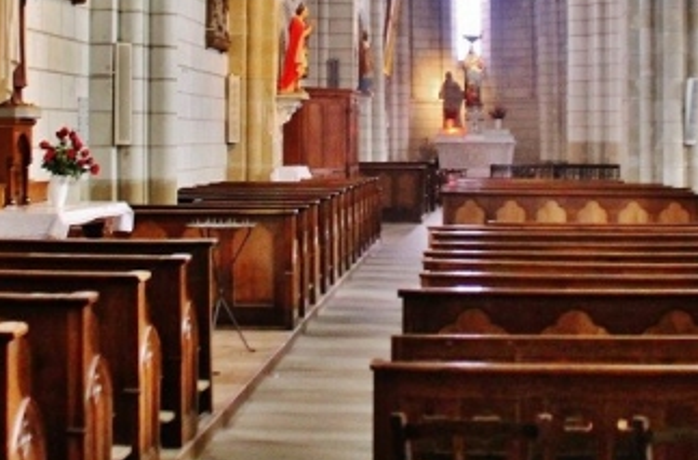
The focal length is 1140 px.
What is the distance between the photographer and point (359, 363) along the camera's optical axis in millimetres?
7785

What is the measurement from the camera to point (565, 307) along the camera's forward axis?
503cm

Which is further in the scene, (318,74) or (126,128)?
(318,74)

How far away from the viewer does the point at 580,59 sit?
22.8 m

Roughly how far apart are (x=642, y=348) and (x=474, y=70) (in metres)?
30.1

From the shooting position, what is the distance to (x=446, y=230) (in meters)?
8.17

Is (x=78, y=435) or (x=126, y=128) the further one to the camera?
(x=126, y=128)

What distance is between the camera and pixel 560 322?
5049mm

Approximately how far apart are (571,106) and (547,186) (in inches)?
411

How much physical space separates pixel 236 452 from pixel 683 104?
12647 millimetres

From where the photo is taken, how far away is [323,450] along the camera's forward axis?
5687mm

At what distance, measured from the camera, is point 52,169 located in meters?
8.17

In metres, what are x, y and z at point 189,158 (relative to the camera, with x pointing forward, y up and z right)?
(13.35, 0.84, -1.86)

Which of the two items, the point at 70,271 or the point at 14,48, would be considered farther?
the point at 14,48

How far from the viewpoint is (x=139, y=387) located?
480cm

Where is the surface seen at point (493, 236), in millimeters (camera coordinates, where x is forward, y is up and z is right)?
(7804, -41, 989)

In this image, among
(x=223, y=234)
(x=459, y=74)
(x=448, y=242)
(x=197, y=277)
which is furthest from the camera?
(x=459, y=74)

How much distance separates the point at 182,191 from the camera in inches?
446

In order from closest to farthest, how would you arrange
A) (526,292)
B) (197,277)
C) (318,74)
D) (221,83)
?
(526,292)
(197,277)
(221,83)
(318,74)

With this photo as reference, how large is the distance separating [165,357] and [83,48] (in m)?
5.34

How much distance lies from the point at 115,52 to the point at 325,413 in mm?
5068

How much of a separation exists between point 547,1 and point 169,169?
27.2m

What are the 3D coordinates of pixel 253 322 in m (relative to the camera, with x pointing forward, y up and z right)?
(8.92, -0.71, -0.73)
